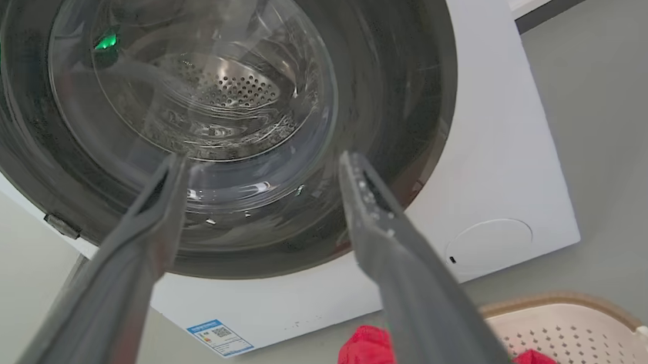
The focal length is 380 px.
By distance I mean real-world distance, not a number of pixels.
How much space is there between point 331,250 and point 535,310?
0.721 feet

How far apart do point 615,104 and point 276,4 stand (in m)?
0.69

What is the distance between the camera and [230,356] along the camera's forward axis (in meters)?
0.79

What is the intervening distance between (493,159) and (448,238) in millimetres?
139

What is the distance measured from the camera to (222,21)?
37.5cm

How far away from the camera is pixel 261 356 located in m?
0.75

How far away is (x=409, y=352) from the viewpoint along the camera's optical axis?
2.98 inches

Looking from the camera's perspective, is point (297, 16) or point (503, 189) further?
point (503, 189)

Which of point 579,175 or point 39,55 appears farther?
point 579,175

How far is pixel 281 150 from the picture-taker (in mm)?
463

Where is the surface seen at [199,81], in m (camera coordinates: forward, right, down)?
(0.424, -0.148, -0.120)

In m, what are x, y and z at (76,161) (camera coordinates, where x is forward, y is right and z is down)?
(0.408, -0.293, -0.022)

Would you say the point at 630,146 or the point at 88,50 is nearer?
the point at 88,50

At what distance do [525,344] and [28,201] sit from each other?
2.007 feet

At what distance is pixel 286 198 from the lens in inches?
18.21

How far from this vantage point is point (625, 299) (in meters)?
0.54

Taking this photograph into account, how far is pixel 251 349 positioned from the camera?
2.392 feet

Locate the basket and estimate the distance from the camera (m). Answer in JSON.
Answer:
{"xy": [585, 340], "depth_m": 0.458}
